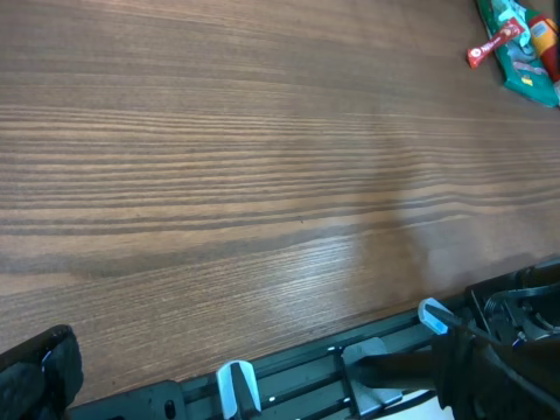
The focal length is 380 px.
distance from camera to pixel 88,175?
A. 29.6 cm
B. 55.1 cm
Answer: A
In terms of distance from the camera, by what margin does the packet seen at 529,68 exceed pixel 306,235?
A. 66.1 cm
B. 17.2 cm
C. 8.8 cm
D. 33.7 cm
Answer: D
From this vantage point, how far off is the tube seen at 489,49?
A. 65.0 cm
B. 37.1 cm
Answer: A
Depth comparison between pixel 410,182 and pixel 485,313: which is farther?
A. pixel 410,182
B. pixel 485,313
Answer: A
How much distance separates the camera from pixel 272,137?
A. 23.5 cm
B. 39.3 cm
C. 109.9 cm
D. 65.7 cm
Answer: B
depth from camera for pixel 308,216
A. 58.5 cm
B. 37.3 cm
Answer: B
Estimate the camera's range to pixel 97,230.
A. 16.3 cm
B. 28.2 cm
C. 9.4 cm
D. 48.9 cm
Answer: B
